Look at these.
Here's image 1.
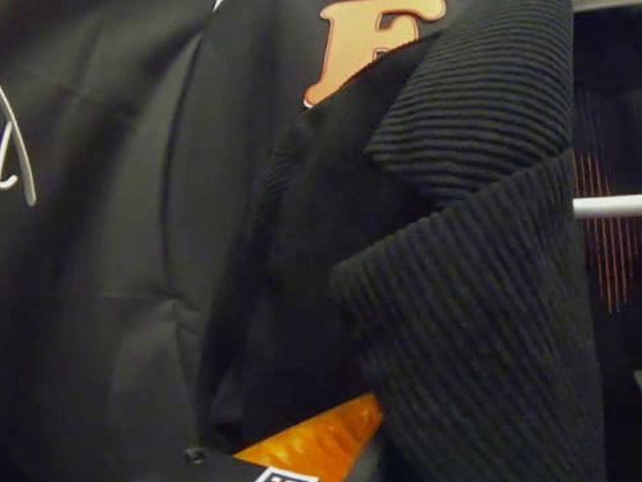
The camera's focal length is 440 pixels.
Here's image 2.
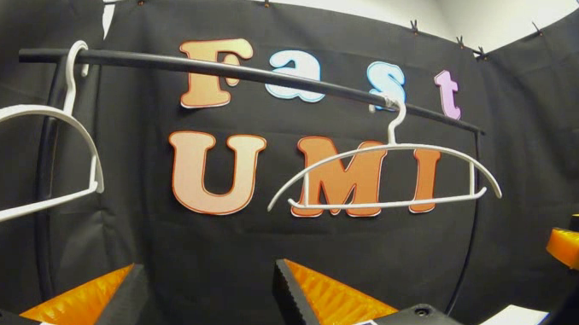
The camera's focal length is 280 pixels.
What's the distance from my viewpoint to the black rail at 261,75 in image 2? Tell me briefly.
Estimated at 32.4cm.
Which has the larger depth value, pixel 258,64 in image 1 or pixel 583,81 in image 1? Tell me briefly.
Pixel 258,64 in image 1.
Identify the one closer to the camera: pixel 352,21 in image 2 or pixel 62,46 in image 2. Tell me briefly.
Going with pixel 62,46 in image 2.
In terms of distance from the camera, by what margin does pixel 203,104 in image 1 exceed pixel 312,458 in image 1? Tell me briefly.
89.0cm.
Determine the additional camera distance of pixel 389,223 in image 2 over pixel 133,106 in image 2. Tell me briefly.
Looks like 14.1cm.
